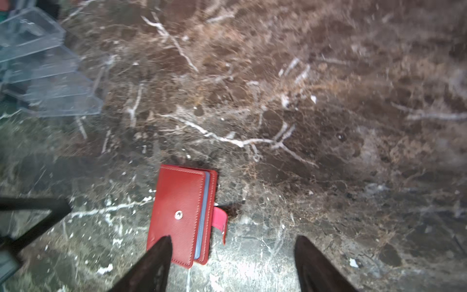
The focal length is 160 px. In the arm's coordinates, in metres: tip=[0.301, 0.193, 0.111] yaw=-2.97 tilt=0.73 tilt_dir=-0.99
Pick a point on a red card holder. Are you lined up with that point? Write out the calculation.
Red card holder: at (180, 181)
Spot straight below the gripper: (261, 215)
Error right in the picture ~ -0.095 m
Error up in the picture ~ 0.035 m
Picture right, in the arm's axes = (cos(yaw), sin(yaw)) = (cos(-2.97), sin(-2.97)) = (-0.985, -0.171)
Picture up, in the arm's axes = (-sin(yaw), cos(yaw)) = (0.171, -0.985)
Move = error right * picture right + error up * picture up = -0.095 * (-0.985, -0.171) + 0.035 * (0.171, -0.985) = (0.100, -0.018) m
New position = tip + move = (0.301, 0.193) + (0.100, -0.018) = (0.401, 0.175) m
Length of the move = sqrt(0.100**2 + (-0.018)**2) = 0.102 m
Lined up (within 0.02 m)? 0.102 >= 0.02, so no
